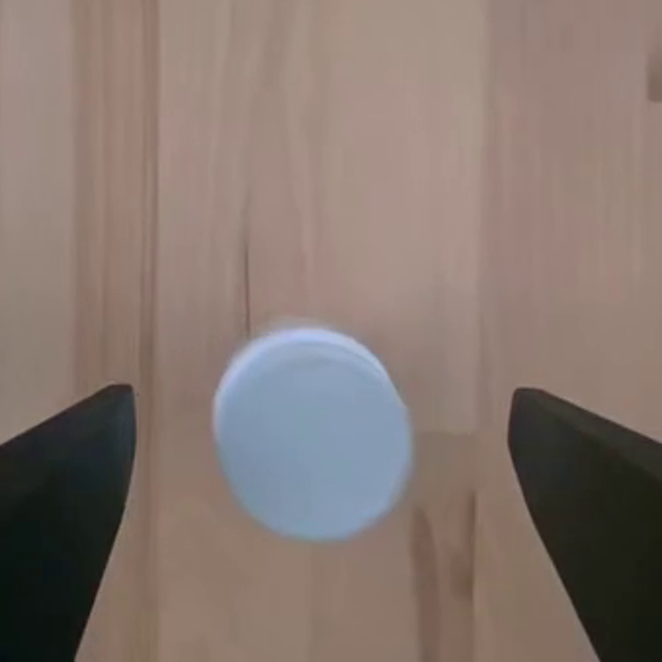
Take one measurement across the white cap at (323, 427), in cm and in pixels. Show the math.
True size: about 3.6 cm
Edges: (226, 475), (396, 391)
Apparent size = sqrt((396 - 226)^2 + (475 - 391)^2) = 190 px
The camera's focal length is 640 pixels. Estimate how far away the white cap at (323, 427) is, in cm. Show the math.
Distance from the camera = focal length * true size / apparent size = 640 * 3.6 / 190 = 12.1 cm
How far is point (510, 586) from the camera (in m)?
0.19
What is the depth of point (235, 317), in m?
0.19
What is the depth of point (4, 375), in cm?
19.0
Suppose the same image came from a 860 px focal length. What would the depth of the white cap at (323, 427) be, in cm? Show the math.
Distance from the camera = focal length * true size / apparent size = 860 * 3.6 / 190 = 16.3 cm
